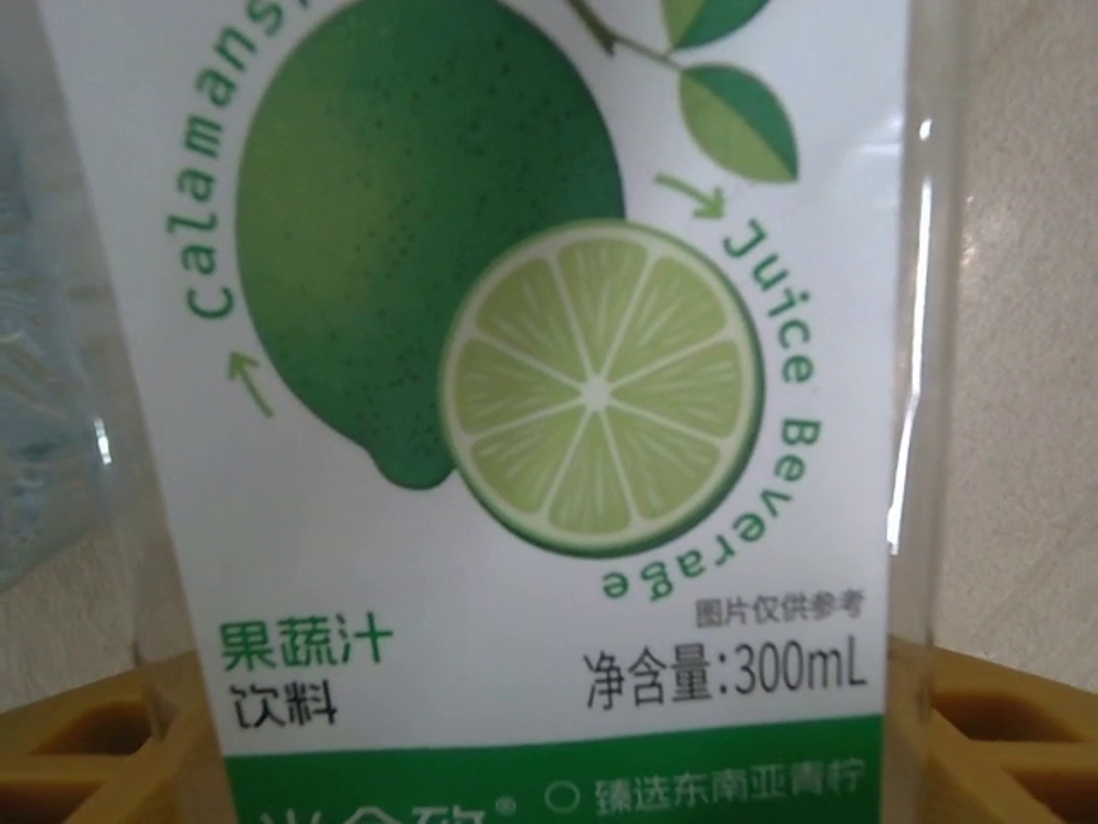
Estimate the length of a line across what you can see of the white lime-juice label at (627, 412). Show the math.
Real span ≈ 5.1 cm
Endpoints: (148, 412), (891, 412)
Span in the image = 891 - 148 = 743 px
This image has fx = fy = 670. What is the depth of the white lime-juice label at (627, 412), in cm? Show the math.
Distance = focal length × real span / span in the image = 670 × 5.1 / 743 = 4.6 cm
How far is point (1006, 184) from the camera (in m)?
0.08
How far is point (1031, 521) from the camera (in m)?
0.09
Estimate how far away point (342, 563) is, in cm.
4.8
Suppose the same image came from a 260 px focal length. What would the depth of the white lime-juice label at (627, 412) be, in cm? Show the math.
Distance = focal length × real span / span in the image = 260 × 5.1 / 743 = 1.8 cm
